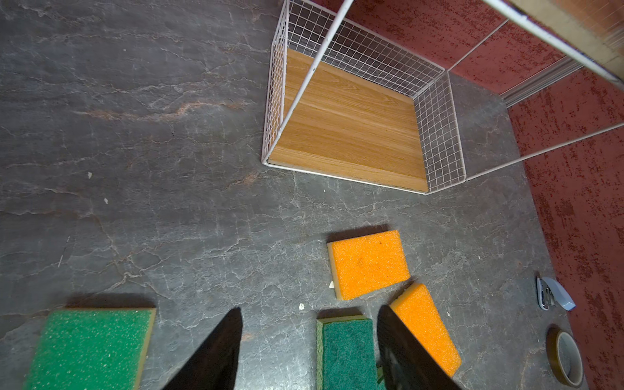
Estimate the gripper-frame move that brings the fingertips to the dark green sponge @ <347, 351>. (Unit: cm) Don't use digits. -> Five centimetres to the right, eighteen centimetres down, nine centimetres forward
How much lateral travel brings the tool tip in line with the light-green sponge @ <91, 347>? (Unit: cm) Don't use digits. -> Seventeen centimetres to the left
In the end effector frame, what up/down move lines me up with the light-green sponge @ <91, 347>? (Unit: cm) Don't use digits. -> Nine centimetres down
